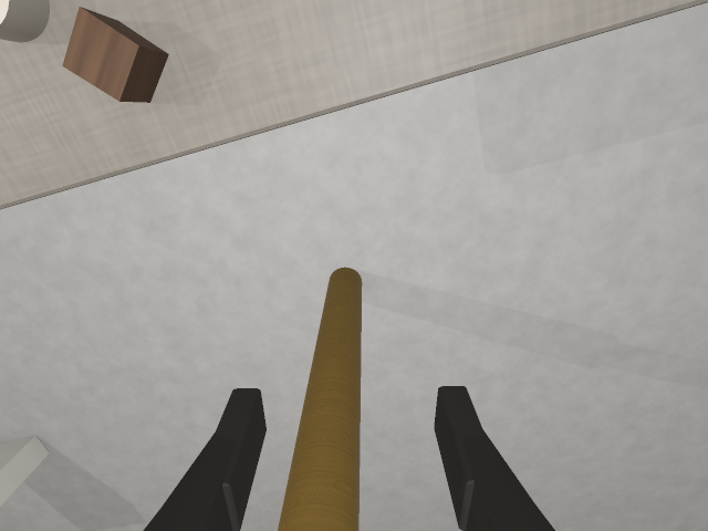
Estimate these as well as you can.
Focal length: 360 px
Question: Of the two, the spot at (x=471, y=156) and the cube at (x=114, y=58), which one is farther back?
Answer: the spot at (x=471, y=156)

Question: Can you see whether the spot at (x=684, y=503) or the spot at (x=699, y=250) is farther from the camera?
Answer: the spot at (x=684, y=503)

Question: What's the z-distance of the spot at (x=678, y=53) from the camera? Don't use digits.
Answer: seventy-six centimetres

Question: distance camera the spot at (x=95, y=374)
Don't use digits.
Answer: one hundred fourteen centimetres

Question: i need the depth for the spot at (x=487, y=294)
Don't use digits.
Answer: one hundred centimetres

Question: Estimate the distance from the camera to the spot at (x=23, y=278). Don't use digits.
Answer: one hundred one centimetres

